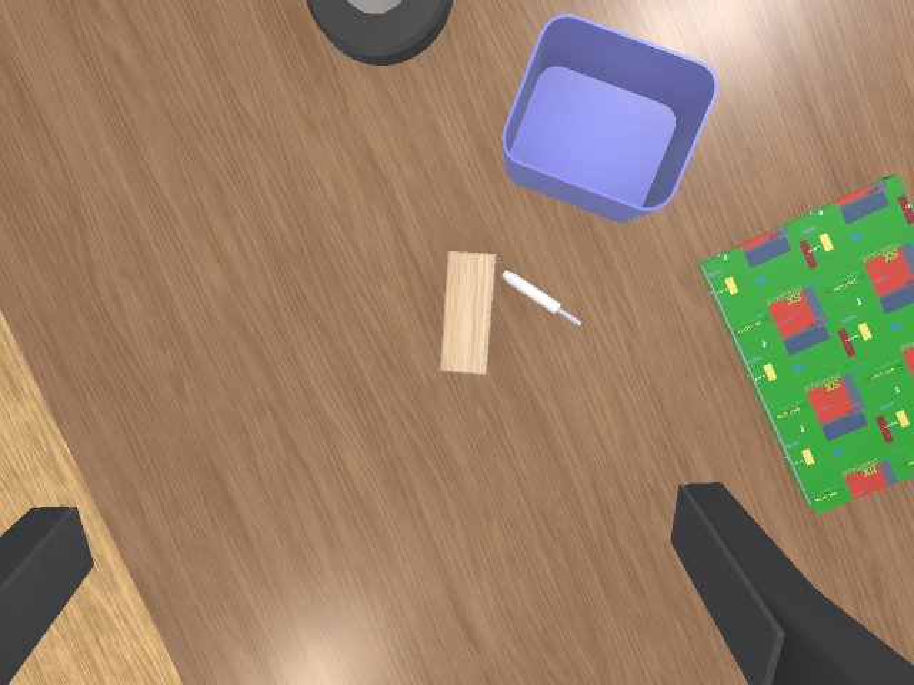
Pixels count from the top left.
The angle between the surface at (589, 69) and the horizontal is 89 degrees.
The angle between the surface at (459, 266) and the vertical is 90 degrees.
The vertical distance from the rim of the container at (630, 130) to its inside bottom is 72 millimetres.
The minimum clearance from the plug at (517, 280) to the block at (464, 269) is 4 millimetres.
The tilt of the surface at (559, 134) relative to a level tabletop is 0 degrees.
